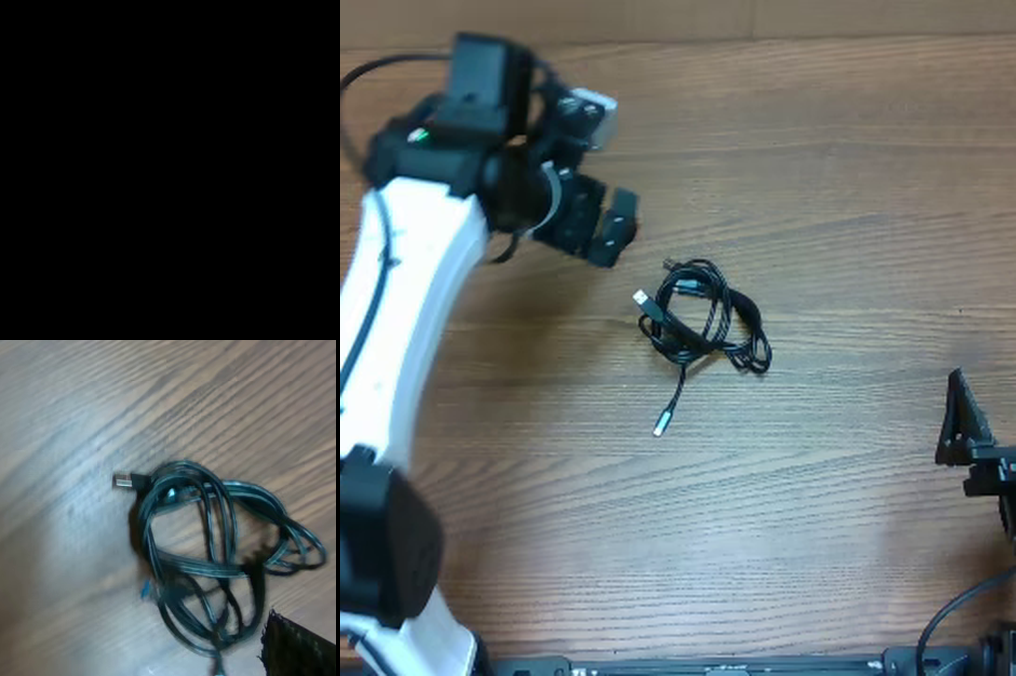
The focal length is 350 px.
[request] What's the range from the camera to the spot at (187, 374)?
a) 30 cm b) 17 cm c) 6 cm d) 10 cm
[reply] a
[request] which one closer to camera, the spot at (41, 604) or the spot at (189, 502)?
a) the spot at (41, 604) b) the spot at (189, 502)
[reply] a
[request] At what distance from the camera does the black plug at (126, 482) appear?
a) 28 cm b) 205 cm c) 106 cm d) 55 cm
[reply] a
[request] I'd like the distance from the camera to the spot at (131, 342).
a) 74 cm b) 18 cm c) 29 cm d) 46 cm
[reply] c
[request] the camera and the spot at (19, 521) more than 10 cm apart?
a) Yes b) No
[reply] a
